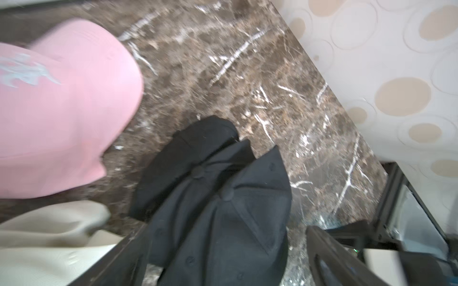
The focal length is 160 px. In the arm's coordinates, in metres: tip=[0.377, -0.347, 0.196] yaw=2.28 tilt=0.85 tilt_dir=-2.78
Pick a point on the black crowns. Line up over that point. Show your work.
Black crowns: at (218, 198)
Going straight down, the gripper lands at: (199, 217)
Error right in the image ≈ 0.018 m
Error up in the image ≈ 0.018 m
Image right, in the arm's axes = (cos(yaw), sin(yaw)) = (cos(2.28), sin(2.28)) = (-0.651, 0.759)
Image up, in the arm's axes = (-sin(yaw), cos(yaw)) = (-0.759, -0.651)
Move = error right * image right + error up * image up = 0.018 * (-0.651, 0.759) + 0.018 * (-0.759, -0.651) = (-0.025, 0.002) m
New position = tip + move = (0.377, -0.347) + (-0.025, 0.002) = (0.352, -0.345) m
Length of the move = sqrt((-0.025)^2 + 0.002^2) = 0.025 m
Lined up before moving (within 0.02 m)? 0.025 >= 0.02, so no
